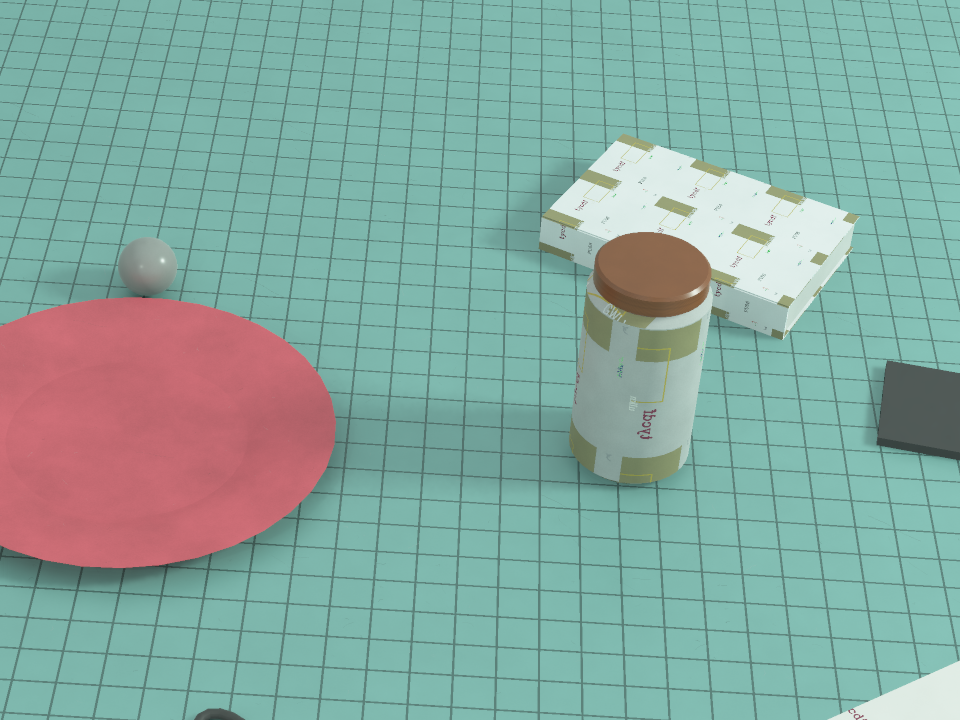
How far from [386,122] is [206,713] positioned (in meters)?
0.621

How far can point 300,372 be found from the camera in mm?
1500

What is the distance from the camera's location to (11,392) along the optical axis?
1.476 m

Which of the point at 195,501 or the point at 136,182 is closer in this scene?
the point at 195,501

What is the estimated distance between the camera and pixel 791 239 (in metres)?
1.628

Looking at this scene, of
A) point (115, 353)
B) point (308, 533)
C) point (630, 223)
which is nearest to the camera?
point (308, 533)

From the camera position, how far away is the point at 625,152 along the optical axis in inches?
67.00

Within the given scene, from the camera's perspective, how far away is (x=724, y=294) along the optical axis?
5.206ft

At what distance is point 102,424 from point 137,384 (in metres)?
0.045

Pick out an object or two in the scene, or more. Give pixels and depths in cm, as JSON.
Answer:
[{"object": "plate", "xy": [152, 431], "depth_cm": 146.0}, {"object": "ball", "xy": [147, 266], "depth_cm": 154.9}]

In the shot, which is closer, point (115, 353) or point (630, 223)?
point (115, 353)

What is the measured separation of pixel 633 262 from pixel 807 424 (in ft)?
0.658

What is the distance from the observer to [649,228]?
5.340 ft

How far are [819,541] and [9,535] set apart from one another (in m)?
0.489

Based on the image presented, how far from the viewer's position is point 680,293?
136.9 cm

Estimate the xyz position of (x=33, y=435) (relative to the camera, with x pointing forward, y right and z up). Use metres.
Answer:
(1.450, -0.279, -0.047)

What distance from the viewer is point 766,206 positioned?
165.9 centimetres

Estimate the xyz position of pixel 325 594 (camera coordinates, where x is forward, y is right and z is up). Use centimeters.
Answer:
(136.2, -9.1, -13.8)
